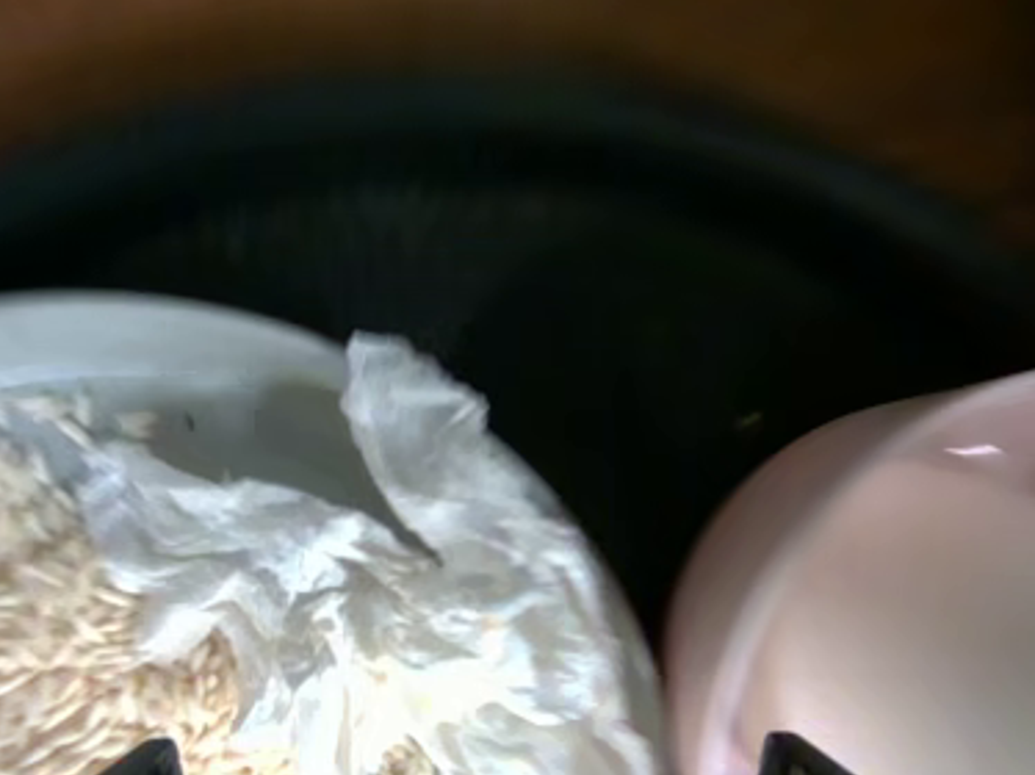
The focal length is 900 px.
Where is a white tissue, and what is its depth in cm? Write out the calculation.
Location: (405, 643)
Edge pixels: (281, 741), (572, 529)
Apparent span = √((572 − 281)² + (741 − 529)²) = 360 px
True span ≈ 6.2 cm
Depth = focal length × true span ÷ apparent span = 900 × 6.2 ÷ 360 = 15.5 cm
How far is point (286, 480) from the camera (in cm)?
15.6
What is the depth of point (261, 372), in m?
0.15
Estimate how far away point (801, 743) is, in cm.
8.7
